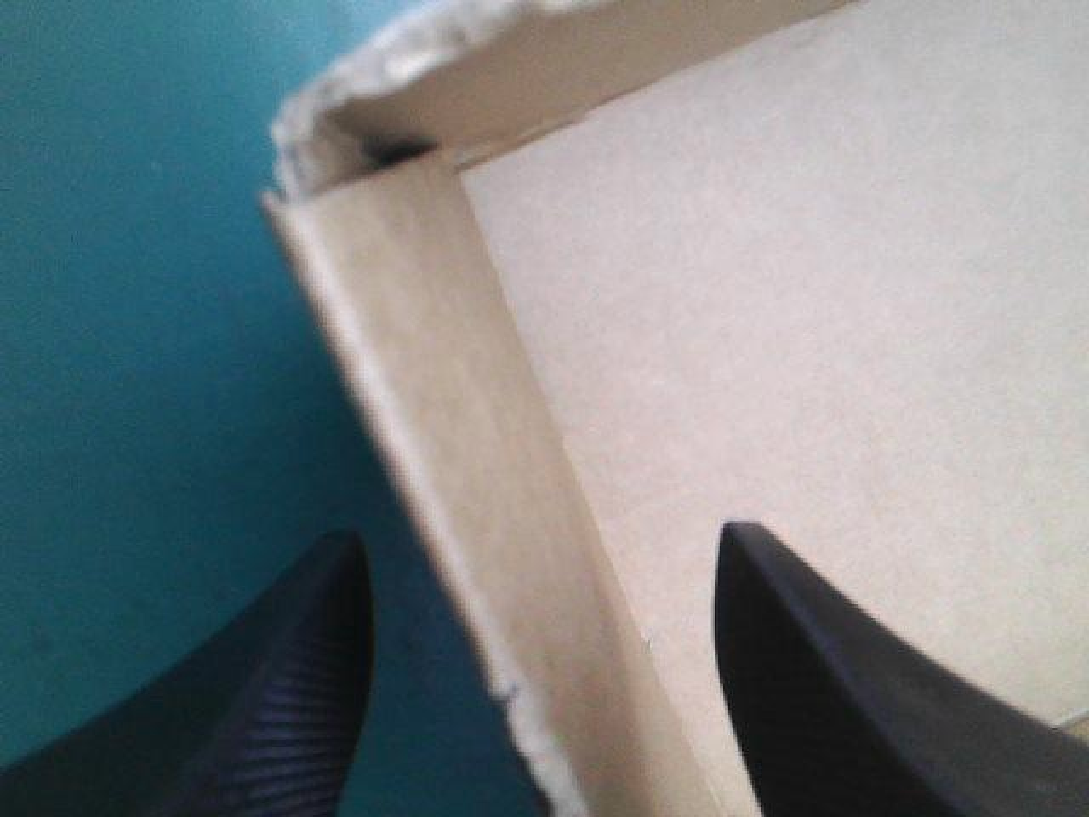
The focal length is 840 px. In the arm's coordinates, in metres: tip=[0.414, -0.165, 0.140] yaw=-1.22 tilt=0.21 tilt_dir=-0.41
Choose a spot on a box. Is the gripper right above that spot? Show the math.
Box: pixel (655, 271)
Going straight down, the gripper lands at: (504, 462)
Error right in the image ≈ 0.032 m
Error up in the image ≈ 0.040 m
Image right, in the arm's axes = (cos(yaw), sin(yaw)) = (cos(-1.22), sin(-1.22)) = (0.344, -0.939)
Image up, in the arm's axes = (-sin(yaw), cos(yaw)) = (0.939, 0.344)
Move = error right × image right + error up × image up = 0.032 × (0.344, -0.939) + 0.040 × (0.939, 0.344) = (0.049, -0.016) m
Target = tip + move = (0.414, -0.165) + (0.049, -0.016) = (0.463, -0.181) m
Distance to move = √(0.049² + (-0.016)²) = 0.052 m
Lined up (within 0.02 m)? 0.052 ≥ 0.02, so no
